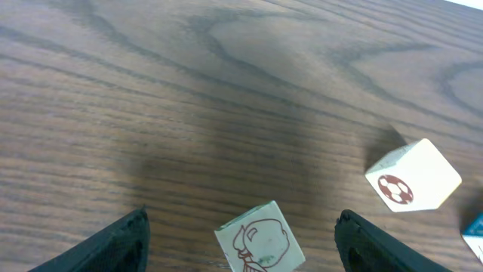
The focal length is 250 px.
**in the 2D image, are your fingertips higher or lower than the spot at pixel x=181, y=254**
higher

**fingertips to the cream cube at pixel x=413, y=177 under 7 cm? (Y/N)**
N

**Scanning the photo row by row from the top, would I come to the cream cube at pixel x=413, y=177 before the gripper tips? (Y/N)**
Y

